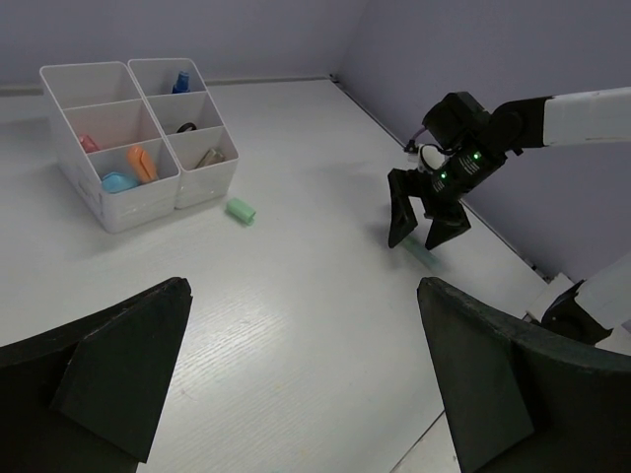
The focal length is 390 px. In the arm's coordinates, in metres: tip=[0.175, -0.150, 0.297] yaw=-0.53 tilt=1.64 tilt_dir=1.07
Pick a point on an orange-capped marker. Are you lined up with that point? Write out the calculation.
Orange-capped marker: pixel (139, 158)
Where the gripper would land if lowered straight down: (199, 467)
Offset right in the picture ≈ -0.133 m
Offset up in the picture ≈ 0.263 m
Picture right, in the arm's axes = (cos(yaw), sin(yaw)) = (cos(-0.53), sin(-0.53)) = (0.863, -0.506)
Picture up, in the arm's axes = (-sin(yaw), cos(yaw)) = (0.506, 0.863)
Move = offset right × picture right + offset up × picture up = -0.133 × (0.863, -0.506) + 0.263 × (0.506, 0.863) = (0.018, 0.294) m
Target = tip + move = (0.175, -0.150) + (0.018, 0.294) = (0.193, 0.144) m
Length of the move = √(0.018² + 0.294²) = 0.295 m
Lined up (within 0.02 m)? 0.295 ≥ 0.02, so no
